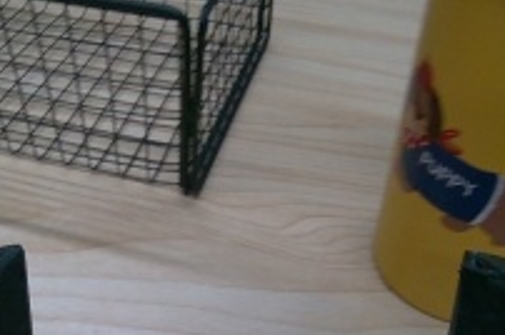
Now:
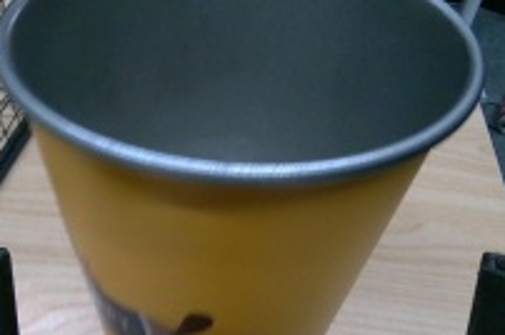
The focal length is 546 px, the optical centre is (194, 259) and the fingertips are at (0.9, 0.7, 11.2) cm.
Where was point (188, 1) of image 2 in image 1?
out of view
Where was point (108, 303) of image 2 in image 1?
[461, 170]
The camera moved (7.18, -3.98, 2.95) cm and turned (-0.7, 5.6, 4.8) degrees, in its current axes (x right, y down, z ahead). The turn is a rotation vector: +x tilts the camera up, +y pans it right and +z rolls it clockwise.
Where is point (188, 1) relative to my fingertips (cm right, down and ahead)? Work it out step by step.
Same point in image 1: out of view, so can't triangulate
Depth by eye ≈ 12.9 cm
Right of the camera = (x − centre x) × depth / focal length = (188 − 194) × 12.9 / 546 = -0.1 cm
Down from the camera = (y − centre y) × depth / focal length = (1 − 259) × 12.9 / 546 = -6.1 cm
From the fingertips = (right, down, depth) − fingertips = (-0.1, -6.1, 12.9) − (0.9, 0.7, 11.2) = (-1.0, -6.8, 1.7) cm
Between the fingers? no
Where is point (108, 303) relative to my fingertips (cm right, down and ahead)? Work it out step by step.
Same point in image 1: (461, 170)
Lens distortion: small
Corrected for the turn = (461, 170) rotated by (0.7, -5.6, -4.8) degrees = (390, 148)
Parallax in x = 390 − 108 = 282 px
Pixels from centre = 390 − 194 = 196 px
Depth = (focal length × move right − pixels from centre × move ahead) / parallax = (546 × 7.18 − 196 × 2.95) / 282 = (3920.28 − 578.2) / 282 = 3342.08 / 282 = 11.9 cm
Right of the camera = (x − centre x) × depth / focal length = (108 − 194) × 11.9 / 546 = -1.9 cm
Down from the camera = (y − centre y) × depth / focal length = (303 − 259) × 11.9 / 546 = 1.0 cm
From the fingertips = (right, down, depth) − fingertips = (-1.9, 1.0, 11.9) − (0.9, 0.7, 11.2) = (-2.8, 0.3, 0.7) cm
Between the fingers? maybe
